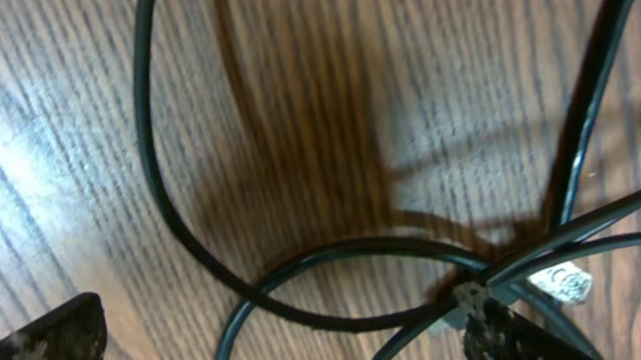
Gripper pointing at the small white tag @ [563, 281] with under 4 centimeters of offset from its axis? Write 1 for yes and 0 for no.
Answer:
0
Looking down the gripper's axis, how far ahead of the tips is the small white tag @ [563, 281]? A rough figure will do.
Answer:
3 centimeters.
